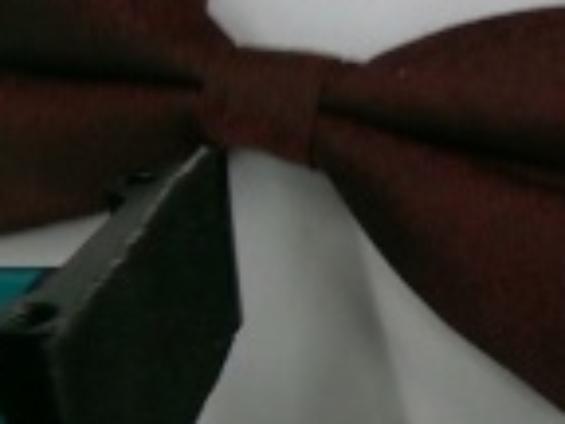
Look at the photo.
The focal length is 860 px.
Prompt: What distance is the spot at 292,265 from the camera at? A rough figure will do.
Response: Approximately 13 centimetres.

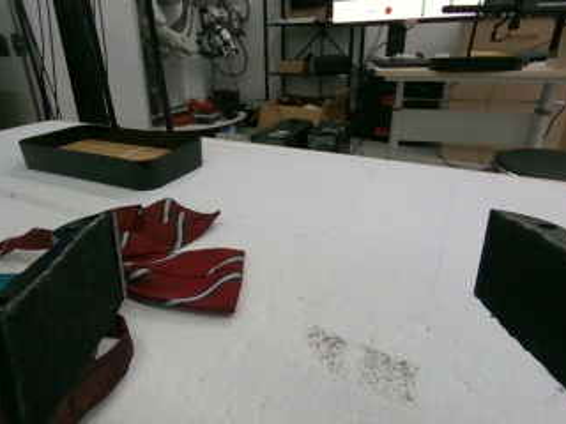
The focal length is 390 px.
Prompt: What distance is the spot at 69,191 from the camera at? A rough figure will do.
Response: Approximately 35 centimetres.

